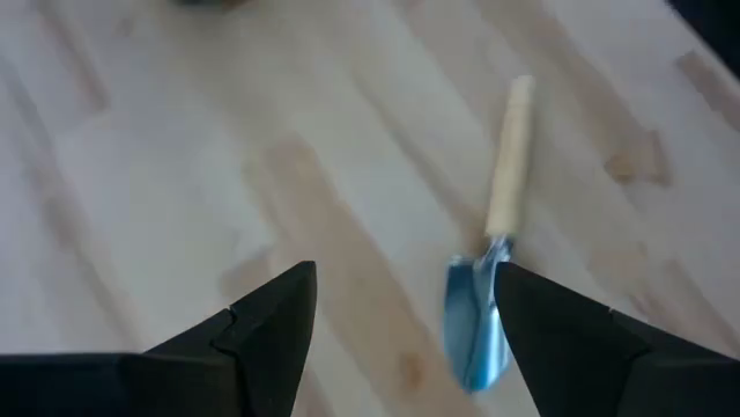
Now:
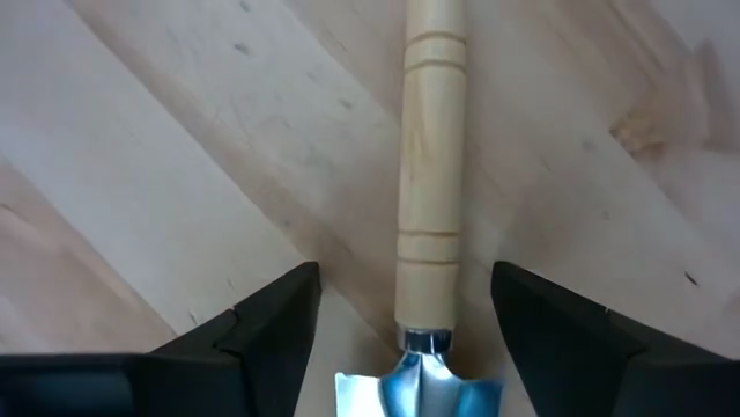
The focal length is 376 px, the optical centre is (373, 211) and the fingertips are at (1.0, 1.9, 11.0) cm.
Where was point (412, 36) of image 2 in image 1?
[508, 106]
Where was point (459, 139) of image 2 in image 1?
[527, 153]
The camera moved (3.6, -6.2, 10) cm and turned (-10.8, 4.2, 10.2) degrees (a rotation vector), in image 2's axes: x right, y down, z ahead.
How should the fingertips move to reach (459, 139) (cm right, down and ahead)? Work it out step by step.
Same point in image 1: (527, 153)
Lens distortion: small
Corrected for the turn = (527, 153) rotated by (10.8, -4.2, -10.2) degrees = (484, 55)
Shift in y = 55 - 139 = -84 px
Pixels from centre = 55 - 211 = -156 px
Depth = (focal length · move down - pixels from centre · move ahead) / shift = (376 · (-6.2) - (-156) · 10) / (-84) = (-2331.2 - (-1560)) / (-84) = -771.2 / (-84) = 9.2 cm
Right of the camera = (x - centre x) · depth / focal length = (459 - 373) · 9.2 / 376 = 2.1 cm
Down from the camera = (y - centre y) · depth / focal length = (139 - 211) · 9.2 / 376 = -1.8 cm
From the fingertips = (right, down, depth) - fingertips = (2.1, -1.8, 9.2) - (1.0, 1.9, 11.0) = (1.1, -3.7, -1.8) cm
Would the fingertips close on that exact spot? no
